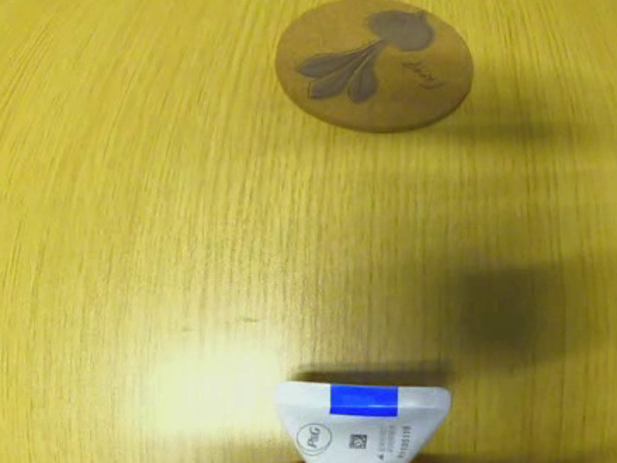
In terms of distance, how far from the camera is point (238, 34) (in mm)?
190

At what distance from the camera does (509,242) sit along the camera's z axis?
0.160 m

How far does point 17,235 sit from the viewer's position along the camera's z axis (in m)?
0.172

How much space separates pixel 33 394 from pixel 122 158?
0.381 ft

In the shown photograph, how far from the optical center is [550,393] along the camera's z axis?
0.140 meters

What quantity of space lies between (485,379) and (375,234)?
0.237 ft

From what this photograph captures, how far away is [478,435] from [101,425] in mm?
142

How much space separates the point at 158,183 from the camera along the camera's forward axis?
0.570ft

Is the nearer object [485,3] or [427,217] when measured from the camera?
[427,217]

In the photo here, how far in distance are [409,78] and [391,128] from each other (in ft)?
0.094

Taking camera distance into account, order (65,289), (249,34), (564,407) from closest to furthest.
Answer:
(564,407)
(65,289)
(249,34)

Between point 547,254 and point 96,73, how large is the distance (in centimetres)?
22.1

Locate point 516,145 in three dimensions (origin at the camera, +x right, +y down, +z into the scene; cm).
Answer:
(8.4, -4.3, 17.0)

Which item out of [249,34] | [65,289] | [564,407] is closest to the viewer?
[564,407]

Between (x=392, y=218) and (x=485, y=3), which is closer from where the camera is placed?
(x=392, y=218)

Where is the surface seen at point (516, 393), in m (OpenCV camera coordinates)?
(0.075, 0.065, 0.141)

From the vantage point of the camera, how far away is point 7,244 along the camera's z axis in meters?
0.172

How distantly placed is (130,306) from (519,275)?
0.484ft

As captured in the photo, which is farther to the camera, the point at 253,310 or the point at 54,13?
the point at 54,13

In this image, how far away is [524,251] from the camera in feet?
0.519

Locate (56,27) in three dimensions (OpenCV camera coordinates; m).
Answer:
(-0.144, -0.136, 0.202)

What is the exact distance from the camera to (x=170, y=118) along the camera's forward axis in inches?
7.13

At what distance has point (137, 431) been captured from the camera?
144mm
